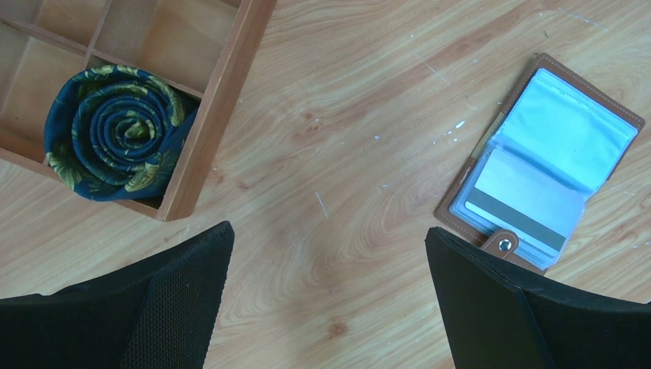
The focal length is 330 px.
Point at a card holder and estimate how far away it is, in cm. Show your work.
Location: (543, 161)
Opposite edges: (500, 229), (591, 85)
Apparent size = sqrt((591 - 500)**2 + (229 - 85)**2) = 170 px
Real size ~ 13.8 cm
Distance = focal length * real size / apparent size = 330 * 13.8 / 170 = 26.8 cm
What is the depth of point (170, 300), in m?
0.091
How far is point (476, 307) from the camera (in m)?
0.098
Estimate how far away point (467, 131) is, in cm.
27.4
